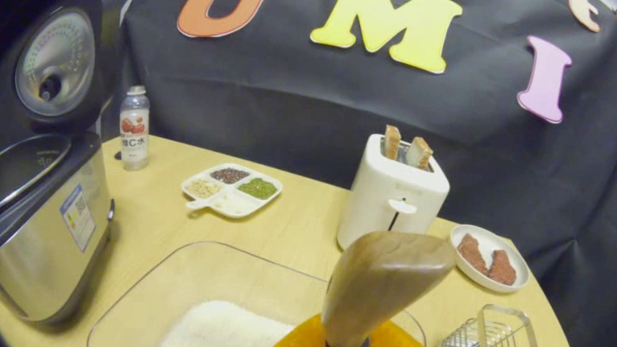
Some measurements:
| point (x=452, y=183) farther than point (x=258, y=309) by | 16 inches. |
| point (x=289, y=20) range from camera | 23 inches. |
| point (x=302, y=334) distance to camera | 4 inches. |
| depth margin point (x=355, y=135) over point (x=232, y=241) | 12 inches. |
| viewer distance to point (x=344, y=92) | 25 inches. |
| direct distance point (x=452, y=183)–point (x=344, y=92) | 16 inches. |
